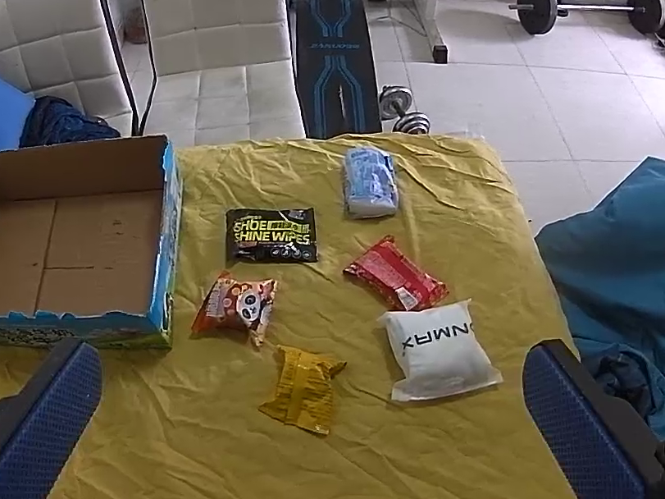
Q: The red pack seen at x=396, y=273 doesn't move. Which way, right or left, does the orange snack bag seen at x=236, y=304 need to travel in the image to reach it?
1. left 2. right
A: 2. right
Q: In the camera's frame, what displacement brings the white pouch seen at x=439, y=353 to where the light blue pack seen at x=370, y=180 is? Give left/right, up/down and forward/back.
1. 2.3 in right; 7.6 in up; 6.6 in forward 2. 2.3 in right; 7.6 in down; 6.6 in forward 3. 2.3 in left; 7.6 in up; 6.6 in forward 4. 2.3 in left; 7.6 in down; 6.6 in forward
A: 3. 2.3 in left; 7.6 in up; 6.6 in forward
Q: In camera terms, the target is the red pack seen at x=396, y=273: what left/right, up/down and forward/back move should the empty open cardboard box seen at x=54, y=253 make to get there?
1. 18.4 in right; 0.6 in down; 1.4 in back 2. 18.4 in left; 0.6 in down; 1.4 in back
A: 1. 18.4 in right; 0.6 in down; 1.4 in back
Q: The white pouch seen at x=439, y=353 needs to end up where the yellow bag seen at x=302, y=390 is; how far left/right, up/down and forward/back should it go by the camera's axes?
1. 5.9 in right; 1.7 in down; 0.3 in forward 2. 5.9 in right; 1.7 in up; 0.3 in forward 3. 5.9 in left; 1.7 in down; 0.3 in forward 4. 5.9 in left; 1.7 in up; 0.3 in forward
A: 3. 5.9 in left; 1.7 in down; 0.3 in forward
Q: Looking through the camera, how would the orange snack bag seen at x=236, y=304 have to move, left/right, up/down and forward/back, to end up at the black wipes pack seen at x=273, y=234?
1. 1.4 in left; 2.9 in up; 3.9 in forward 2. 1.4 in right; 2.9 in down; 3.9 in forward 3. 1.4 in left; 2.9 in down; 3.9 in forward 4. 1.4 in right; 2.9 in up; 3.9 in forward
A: 4. 1.4 in right; 2.9 in up; 3.9 in forward
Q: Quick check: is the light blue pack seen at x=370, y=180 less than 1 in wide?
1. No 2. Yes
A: 1. No
